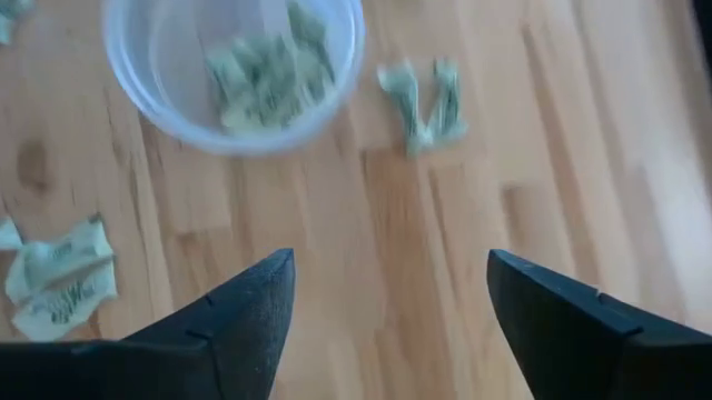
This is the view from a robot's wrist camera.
> Can you tell whether the thin white packet at [60, 309] is broader than 0.98 cm?
1. Yes
2. No
1.
> Quick one: depth of the thin white packet at [60, 309]?
1. 35 cm
2. 21 cm
2.
